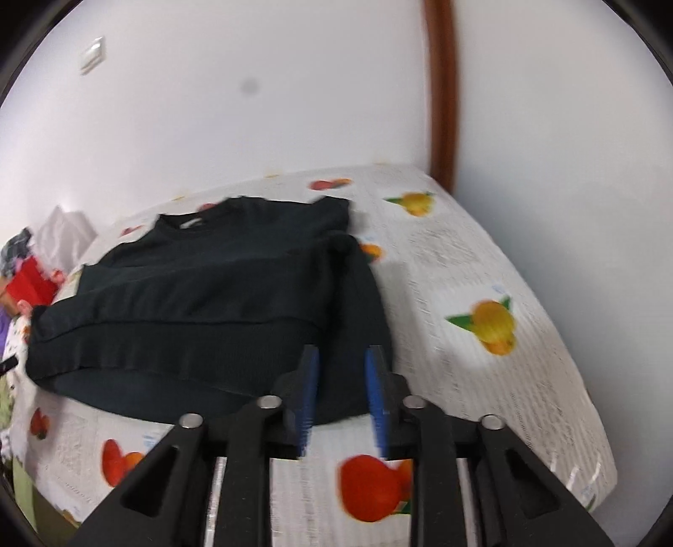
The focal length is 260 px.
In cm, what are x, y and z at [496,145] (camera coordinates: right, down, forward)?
(28.9, -26.5, 37.3)

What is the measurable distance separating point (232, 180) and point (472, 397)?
61.9 cm

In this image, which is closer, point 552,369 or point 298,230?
point 552,369

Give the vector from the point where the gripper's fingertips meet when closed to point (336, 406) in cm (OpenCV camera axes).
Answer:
(-0.5, 5.6, 5.8)

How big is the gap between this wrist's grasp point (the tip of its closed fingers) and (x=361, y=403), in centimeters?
8.0

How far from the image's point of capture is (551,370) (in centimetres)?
19.2

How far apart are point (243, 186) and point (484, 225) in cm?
53.9

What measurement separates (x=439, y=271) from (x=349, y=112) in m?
0.409

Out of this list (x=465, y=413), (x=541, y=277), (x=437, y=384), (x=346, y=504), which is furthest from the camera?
(x=541, y=277)

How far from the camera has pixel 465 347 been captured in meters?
0.226

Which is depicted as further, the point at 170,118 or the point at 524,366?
the point at 170,118

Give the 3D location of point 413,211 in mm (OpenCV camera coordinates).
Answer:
(114, -120, 393)

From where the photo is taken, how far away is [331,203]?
0.381 meters

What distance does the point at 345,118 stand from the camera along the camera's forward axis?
480 millimetres

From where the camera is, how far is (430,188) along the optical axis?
45.6 cm

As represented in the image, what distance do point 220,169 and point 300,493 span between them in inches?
24.35

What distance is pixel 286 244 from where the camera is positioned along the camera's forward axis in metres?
0.340

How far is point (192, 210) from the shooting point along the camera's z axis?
1.576 feet

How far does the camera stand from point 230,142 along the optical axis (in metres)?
0.478

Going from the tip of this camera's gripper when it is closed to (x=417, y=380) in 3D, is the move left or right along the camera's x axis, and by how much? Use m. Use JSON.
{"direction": "right", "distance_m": 0.065}

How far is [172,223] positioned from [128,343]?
11.87 inches

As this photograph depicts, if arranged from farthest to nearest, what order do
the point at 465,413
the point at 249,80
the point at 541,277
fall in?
the point at 249,80 → the point at 541,277 → the point at 465,413

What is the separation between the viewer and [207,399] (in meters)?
0.187

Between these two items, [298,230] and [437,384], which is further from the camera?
[298,230]

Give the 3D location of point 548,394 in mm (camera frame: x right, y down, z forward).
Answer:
(200, 104, 176)

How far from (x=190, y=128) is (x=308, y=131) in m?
0.273

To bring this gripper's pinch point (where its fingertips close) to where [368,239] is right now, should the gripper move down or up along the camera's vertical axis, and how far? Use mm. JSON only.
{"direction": "up", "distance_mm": 101}
